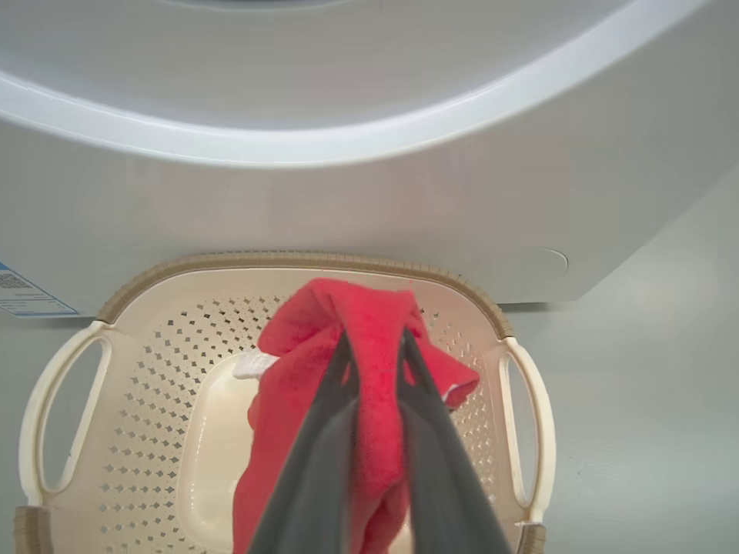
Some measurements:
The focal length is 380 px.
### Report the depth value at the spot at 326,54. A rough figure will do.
161 millimetres or so.

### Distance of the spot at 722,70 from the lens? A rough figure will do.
153 millimetres, roughly.

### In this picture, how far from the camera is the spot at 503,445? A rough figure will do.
Depth: 211 millimetres.

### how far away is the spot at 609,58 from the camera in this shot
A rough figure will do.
I'd say 156 millimetres.

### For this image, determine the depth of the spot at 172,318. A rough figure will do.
Maybe 280 millimetres.

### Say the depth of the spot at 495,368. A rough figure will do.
About 228 millimetres.

